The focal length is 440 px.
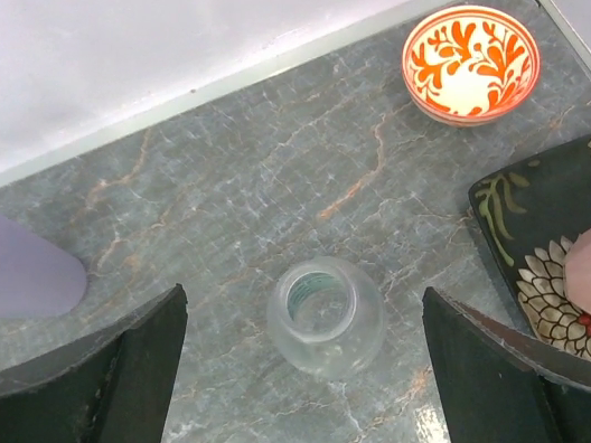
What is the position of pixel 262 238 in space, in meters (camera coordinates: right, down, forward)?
(-0.031, 0.017, 0.413)

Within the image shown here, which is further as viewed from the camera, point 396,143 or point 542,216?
point 396,143

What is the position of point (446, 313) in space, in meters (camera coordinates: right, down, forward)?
(0.043, 0.026, 0.123)

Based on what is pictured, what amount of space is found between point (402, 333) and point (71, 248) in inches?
12.98

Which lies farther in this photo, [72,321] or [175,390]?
[72,321]

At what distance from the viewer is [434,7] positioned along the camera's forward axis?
0.47 metres

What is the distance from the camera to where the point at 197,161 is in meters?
0.45

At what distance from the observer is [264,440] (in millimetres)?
356

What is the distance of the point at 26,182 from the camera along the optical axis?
47.3 centimetres

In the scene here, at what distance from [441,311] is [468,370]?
0.94 inches

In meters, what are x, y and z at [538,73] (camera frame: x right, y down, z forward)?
(0.203, -0.124, 0.360)

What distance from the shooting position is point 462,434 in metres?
0.11

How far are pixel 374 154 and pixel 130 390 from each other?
14.01 inches

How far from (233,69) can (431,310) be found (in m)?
0.41

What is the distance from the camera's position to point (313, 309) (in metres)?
0.38

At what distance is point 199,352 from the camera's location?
387 millimetres

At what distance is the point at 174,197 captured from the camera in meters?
0.44

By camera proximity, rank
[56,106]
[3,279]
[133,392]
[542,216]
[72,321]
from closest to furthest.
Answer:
[133,392] → [3,279] → [542,216] → [72,321] → [56,106]

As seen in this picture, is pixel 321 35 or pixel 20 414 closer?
pixel 20 414

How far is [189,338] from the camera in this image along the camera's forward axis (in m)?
0.39

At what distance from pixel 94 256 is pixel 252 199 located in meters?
0.17

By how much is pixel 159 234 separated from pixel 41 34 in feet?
0.64

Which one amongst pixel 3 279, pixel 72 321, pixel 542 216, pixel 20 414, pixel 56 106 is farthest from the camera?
pixel 56 106
